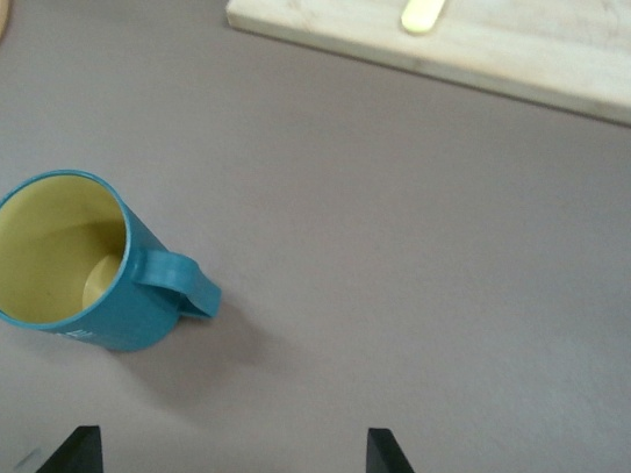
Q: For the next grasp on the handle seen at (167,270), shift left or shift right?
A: left
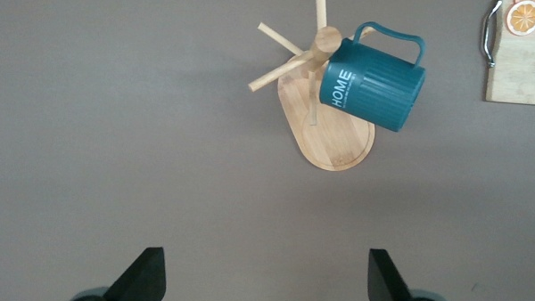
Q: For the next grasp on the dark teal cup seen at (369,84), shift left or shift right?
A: right
